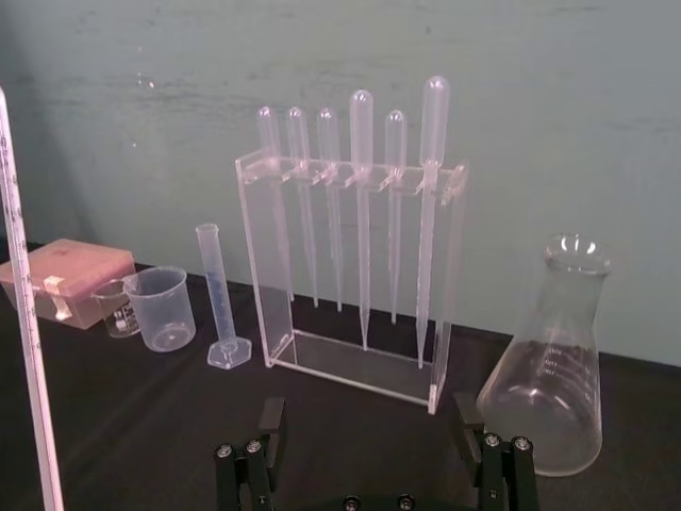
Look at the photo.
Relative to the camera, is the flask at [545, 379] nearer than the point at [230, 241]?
yes
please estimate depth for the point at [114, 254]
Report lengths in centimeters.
approx. 46.9 centimeters
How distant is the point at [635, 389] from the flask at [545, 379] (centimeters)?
approx. 11.7 centimeters
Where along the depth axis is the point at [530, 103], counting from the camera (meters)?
approx. 0.534 meters
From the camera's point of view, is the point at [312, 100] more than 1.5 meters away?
no
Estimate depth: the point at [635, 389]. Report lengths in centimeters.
approx. 34.0 centimeters
